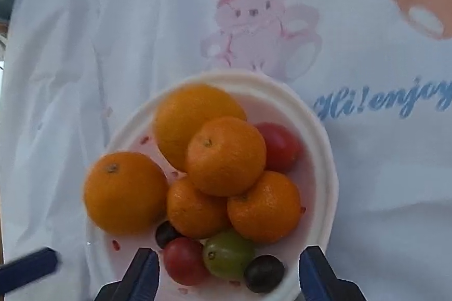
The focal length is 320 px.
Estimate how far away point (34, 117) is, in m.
0.363
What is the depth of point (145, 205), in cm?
21.4
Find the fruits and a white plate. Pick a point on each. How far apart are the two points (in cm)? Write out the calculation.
Fruits: at (226, 155), depth ≈ 16.2 cm
White plate: at (322, 161), depth ≈ 17.6 cm
Gap across the image ≈ 5.4 cm
Depth gap = 17.6 − 16.2 = 1.4 cm
Straight-line distance = √(gap across the image² + depth gap²) = √(5.4² + 1.4²) = 5.6 cm
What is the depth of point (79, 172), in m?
0.285
